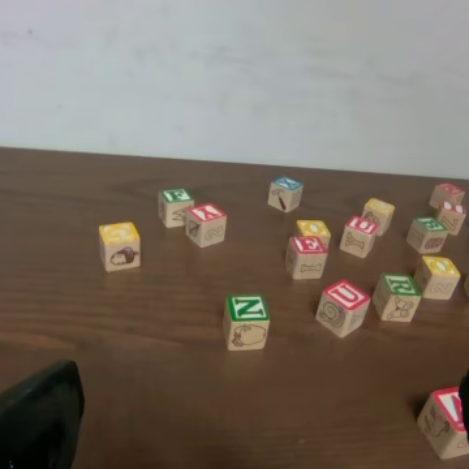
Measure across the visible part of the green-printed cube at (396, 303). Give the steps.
Real size ≈ 4.1 cm
Opposite edges: (396, 274), (396, 321)
Size in the image = 321 - 274 = 47 px
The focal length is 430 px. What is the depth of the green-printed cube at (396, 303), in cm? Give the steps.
Depth = focal length × real size / size in the image = 430 × 4.1 / 47 = 37.5 cm
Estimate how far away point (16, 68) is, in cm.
50.9
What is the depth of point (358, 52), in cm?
56.9
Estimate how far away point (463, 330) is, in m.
0.38
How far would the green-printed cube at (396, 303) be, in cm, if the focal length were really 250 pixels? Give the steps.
Depth = focal length × real size / size in the image = 250 × 4.1 / 47 = 21.8 cm
